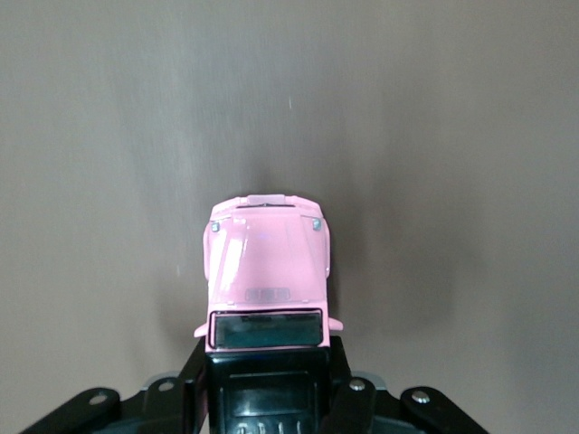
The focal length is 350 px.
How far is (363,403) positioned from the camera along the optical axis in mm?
103

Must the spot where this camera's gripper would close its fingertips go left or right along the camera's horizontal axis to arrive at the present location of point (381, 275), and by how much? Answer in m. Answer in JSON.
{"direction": "right", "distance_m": 0.050}

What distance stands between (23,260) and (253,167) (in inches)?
4.32

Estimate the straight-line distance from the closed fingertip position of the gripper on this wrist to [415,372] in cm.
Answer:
6.9

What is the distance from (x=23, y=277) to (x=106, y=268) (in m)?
0.037

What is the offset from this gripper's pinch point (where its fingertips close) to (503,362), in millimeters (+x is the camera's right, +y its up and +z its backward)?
(111, -5, -1)

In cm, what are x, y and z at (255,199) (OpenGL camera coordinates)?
(-1.5, 0.9, -14.7)

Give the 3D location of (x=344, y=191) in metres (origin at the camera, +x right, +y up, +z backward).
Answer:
(0.023, 0.013, -0.153)

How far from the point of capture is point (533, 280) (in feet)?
0.525

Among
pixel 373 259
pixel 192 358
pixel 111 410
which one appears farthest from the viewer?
pixel 373 259

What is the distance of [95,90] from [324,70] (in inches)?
3.78

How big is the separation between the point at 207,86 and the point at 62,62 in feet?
0.197

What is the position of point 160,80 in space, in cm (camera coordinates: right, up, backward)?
(-5.5, 5.9, -14.5)

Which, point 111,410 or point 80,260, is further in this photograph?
point 80,260

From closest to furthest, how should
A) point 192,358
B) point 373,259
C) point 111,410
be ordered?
1. point 111,410
2. point 192,358
3. point 373,259

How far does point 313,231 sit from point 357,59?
7.5 cm

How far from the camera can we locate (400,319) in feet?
0.528

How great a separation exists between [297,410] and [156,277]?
0.082m

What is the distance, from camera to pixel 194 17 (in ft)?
0.468

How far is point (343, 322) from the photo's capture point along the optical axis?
16.0 cm

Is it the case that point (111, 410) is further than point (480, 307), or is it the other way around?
point (480, 307)

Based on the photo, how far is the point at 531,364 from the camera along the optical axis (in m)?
0.165

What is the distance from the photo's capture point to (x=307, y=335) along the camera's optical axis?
0.129 meters

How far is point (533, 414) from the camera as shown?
0.554 ft

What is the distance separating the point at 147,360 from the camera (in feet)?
0.527

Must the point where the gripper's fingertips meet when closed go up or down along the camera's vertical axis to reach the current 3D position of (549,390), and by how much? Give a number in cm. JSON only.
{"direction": "down", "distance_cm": 1.9}

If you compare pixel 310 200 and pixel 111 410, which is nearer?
pixel 111 410
